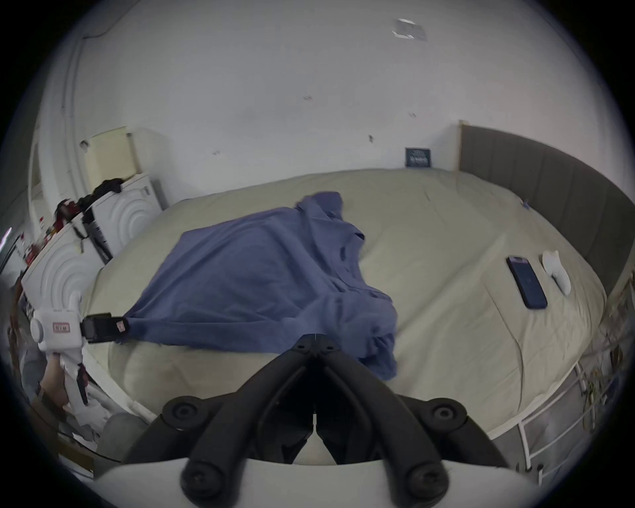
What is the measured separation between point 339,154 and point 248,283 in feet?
3.196

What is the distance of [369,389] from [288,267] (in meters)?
0.321

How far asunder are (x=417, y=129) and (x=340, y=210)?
906 mm

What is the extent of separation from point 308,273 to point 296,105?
1.027m

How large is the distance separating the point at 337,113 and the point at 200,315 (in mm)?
1131

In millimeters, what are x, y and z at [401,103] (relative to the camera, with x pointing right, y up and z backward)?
(490, 884, -794)

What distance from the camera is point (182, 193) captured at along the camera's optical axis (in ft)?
3.859

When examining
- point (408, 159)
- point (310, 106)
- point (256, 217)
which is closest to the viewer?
point (256, 217)

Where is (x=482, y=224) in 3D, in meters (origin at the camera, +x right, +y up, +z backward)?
(0.469, 0.085, -0.397)

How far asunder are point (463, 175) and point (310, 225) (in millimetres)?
929

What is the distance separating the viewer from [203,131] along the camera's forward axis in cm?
91.4

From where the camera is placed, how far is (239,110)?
2.804 feet

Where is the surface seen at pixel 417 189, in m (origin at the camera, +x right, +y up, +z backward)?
(0.390, 0.254, -0.638)

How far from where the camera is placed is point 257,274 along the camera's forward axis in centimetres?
36.3

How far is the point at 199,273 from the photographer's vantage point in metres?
0.398

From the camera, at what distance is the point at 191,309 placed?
1.008 ft

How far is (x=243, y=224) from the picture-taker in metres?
0.547

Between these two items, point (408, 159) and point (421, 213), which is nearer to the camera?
point (421, 213)

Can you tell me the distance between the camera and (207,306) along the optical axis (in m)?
0.314

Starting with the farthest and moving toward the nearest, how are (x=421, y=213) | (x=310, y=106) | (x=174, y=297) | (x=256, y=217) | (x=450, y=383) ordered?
(x=310, y=106)
(x=256, y=217)
(x=421, y=213)
(x=174, y=297)
(x=450, y=383)

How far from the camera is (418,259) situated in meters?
0.343

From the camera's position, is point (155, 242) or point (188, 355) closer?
point (188, 355)

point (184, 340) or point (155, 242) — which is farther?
point (155, 242)
